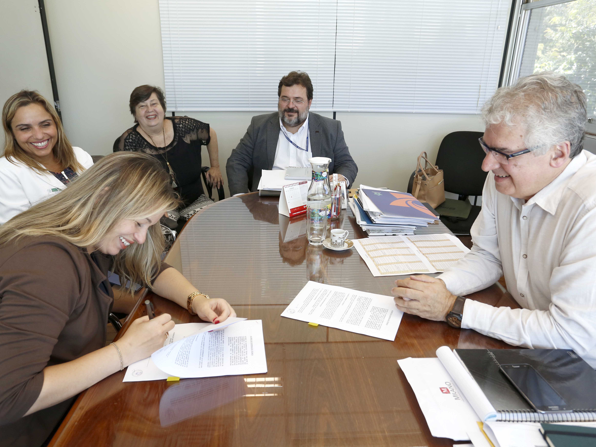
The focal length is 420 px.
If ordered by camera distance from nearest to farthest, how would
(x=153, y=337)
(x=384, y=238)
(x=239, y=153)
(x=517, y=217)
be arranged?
(x=153, y=337) < (x=517, y=217) < (x=384, y=238) < (x=239, y=153)

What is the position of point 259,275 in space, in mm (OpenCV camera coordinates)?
(-129, 176, 1426)

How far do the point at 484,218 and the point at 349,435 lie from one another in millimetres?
959

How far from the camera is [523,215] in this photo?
1.25 metres

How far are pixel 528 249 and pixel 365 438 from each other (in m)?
0.81

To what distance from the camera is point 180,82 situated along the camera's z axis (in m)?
3.55

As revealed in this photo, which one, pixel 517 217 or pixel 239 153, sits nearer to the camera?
pixel 517 217

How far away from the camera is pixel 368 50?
3.57 meters

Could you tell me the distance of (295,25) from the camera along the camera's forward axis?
3.47m

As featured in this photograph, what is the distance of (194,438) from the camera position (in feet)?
2.56

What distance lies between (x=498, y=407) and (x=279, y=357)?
0.47 meters

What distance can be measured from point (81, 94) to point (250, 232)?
2.55 meters

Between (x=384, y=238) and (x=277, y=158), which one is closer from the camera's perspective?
(x=384, y=238)

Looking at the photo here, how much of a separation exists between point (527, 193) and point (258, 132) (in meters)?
2.18

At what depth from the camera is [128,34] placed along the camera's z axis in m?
3.39

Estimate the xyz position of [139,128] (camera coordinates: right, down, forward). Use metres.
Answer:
(-1.16, -0.70, 3.11)

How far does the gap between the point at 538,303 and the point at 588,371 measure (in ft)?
1.25

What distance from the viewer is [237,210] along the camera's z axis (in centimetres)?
217

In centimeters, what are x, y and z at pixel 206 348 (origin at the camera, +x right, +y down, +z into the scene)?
(-22, 30, 103)

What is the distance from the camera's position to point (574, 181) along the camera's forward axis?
114cm

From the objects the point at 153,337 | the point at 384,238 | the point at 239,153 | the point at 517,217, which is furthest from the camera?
the point at 239,153

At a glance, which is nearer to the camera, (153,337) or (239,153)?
(153,337)

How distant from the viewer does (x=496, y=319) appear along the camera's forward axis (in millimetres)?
1080
